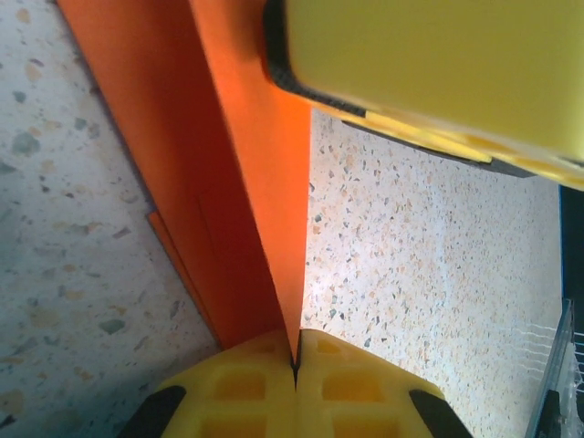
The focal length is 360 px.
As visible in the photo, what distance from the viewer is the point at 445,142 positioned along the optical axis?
7.8cm

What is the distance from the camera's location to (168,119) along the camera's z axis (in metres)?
0.070

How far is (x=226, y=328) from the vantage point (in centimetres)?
8.4

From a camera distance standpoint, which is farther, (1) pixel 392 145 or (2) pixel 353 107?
(1) pixel 392 145

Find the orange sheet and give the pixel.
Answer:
(247, 182)

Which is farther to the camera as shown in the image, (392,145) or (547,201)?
(547,201)

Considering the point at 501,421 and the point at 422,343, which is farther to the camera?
the point at 501,421

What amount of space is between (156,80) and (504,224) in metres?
0.282

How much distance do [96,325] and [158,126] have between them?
3.9cm

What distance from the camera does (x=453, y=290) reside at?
0.638 ft

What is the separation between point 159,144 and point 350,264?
7.7cm

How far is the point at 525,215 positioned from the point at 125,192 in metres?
0.358

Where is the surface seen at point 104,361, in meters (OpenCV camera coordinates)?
(-0.035, 0.027, 0.066)

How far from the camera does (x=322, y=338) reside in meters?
0.082

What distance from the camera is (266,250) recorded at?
8.1 cm

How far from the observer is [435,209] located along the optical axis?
176 mm

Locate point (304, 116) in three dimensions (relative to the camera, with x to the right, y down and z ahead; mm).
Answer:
(3, -25, 86)

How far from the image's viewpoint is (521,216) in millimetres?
314
